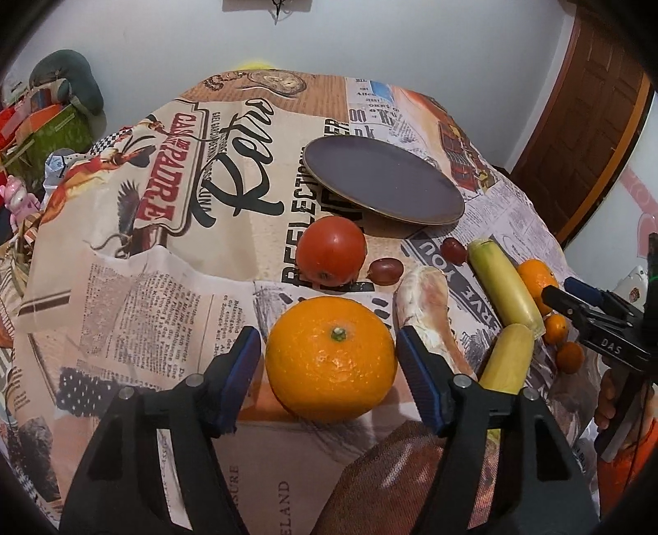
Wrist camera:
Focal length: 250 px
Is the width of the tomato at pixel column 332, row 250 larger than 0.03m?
yes
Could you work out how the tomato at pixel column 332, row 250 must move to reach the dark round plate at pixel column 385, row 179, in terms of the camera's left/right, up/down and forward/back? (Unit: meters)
right 0.064m, up 0.092m, forward 0.123m
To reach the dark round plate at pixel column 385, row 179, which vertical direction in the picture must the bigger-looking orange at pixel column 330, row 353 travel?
up
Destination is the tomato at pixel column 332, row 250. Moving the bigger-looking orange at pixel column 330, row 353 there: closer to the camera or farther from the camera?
farther
